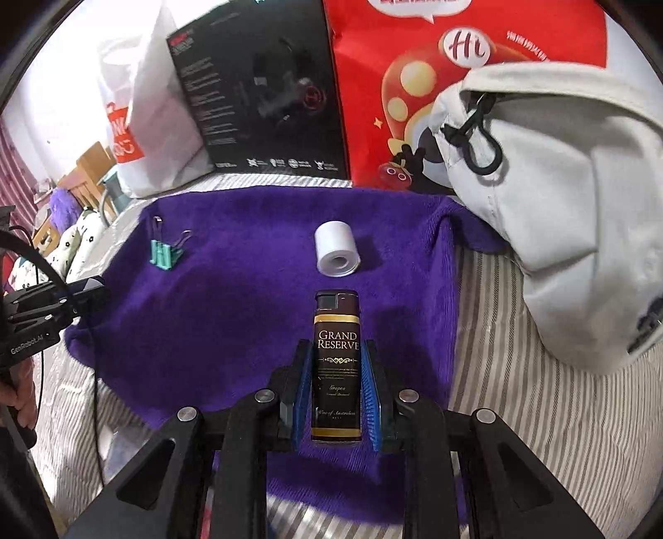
[request] I want to know how far pixel column 354, row 351 is from the camera. [millimetres] A rough figure will do.
[reply] Around 116mm.
[request] I want to know how far pixel column 535, row 418 is from the camera. [millimetres] A rough figure will do.
[reply] Around 111mm.
[request] I want to know how far pixel column 329, row 224 is from the camera. [millimetres] A rough figure will do.
[reply] Around 183mm.
[request] I want to know how far pixel column 211, row 96 is from the camera. [millimetres] A rough figure will do.
[reply] Around 216mm.
